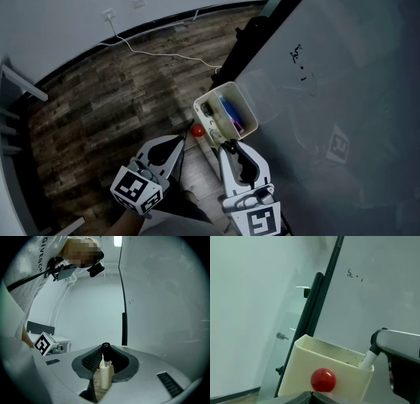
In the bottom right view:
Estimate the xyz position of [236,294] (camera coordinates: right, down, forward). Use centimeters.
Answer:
(-84.5, -29.7, 117.3)

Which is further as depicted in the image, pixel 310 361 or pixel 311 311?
pixel 311 311

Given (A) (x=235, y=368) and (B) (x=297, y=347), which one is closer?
(B) (x=297, y=347)

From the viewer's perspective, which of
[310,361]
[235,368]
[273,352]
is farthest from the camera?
[273,352]

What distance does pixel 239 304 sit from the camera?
1227 millimetres

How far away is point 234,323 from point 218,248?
78.7cm

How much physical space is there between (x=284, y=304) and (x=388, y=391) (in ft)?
6.74

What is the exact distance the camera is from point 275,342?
2.00 meters

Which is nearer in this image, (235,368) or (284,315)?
(235,368)

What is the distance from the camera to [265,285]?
1.56 meters

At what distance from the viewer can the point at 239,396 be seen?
1.31 metres

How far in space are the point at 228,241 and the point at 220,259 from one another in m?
0.19

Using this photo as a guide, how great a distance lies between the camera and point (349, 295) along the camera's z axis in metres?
0.29

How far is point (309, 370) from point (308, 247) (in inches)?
109.70

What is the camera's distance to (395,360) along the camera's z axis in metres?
0.15

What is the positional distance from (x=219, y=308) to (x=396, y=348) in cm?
136.9

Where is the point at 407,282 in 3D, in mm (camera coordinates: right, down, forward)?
(246, -106, 278)

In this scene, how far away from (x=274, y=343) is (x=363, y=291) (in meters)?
1.95

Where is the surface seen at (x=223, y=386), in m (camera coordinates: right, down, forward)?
(-1.108, 0.781, 1.097)

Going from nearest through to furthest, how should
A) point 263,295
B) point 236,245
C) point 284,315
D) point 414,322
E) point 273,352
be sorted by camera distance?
1. point 414,322
2. point 236,245
3. point 263,295
4. point 273,352
5. point 284,315

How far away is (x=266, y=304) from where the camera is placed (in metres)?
1.67

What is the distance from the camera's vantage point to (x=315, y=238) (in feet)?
8.59

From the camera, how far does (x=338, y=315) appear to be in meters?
0.28
